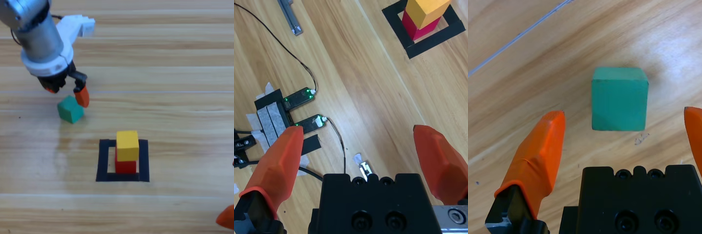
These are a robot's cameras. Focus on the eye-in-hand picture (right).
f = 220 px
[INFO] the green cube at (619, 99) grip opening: 3.9 cm
